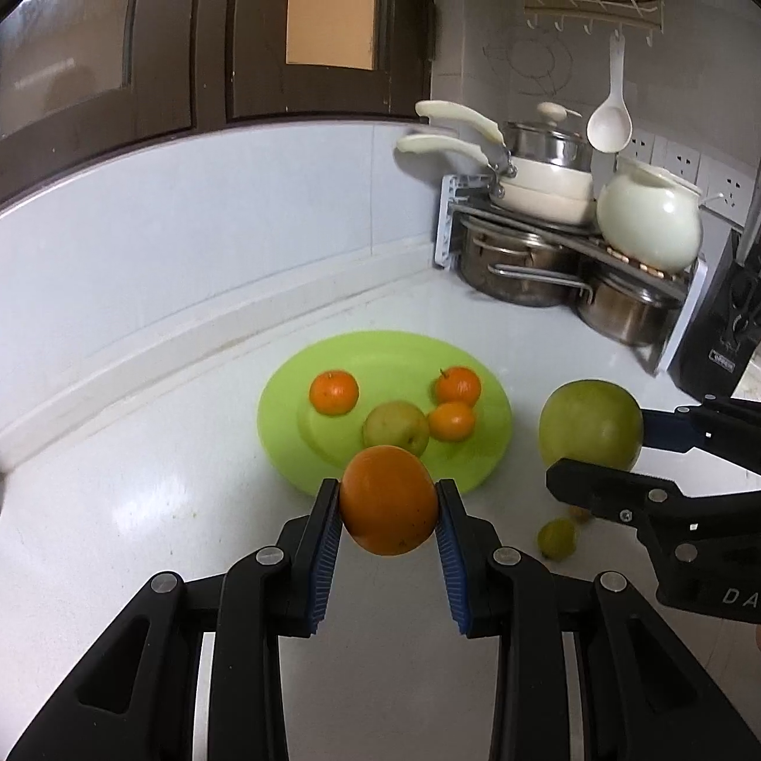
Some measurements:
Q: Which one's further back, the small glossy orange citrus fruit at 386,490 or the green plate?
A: The green plate.
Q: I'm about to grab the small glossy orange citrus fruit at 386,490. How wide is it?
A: About 3.0 cm.
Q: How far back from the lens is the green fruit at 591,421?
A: About 12.4 cm.
